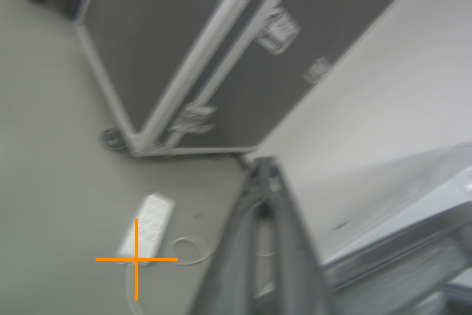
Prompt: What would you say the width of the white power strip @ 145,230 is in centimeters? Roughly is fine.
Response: Around 10 cm, I'd say.

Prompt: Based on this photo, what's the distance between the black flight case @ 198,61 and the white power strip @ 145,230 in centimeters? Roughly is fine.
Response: Looks like 57 cm.

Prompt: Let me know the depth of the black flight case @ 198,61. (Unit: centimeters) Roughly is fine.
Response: I'd estimate 67 cm.

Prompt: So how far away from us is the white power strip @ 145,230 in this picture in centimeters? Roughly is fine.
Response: It's about 70 cm away.

